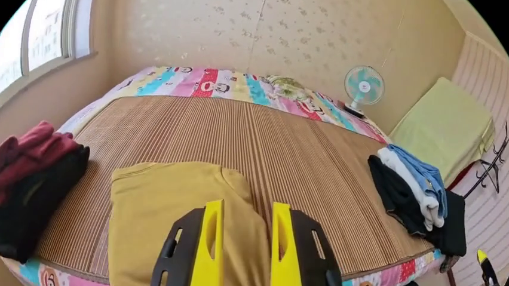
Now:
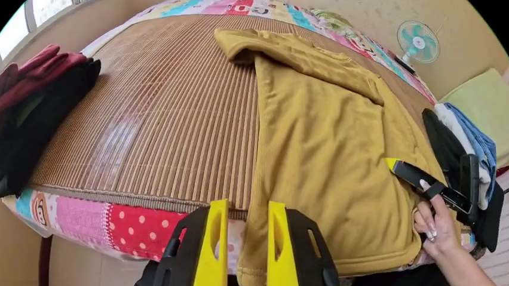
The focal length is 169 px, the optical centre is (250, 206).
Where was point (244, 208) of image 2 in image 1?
hidden
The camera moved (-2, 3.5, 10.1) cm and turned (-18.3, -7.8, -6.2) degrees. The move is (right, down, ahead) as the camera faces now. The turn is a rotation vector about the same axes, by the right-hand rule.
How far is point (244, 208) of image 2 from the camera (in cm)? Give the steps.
Same point in image 1: hidden, so can't triangulate
Estimated depth: about 17.2 cm
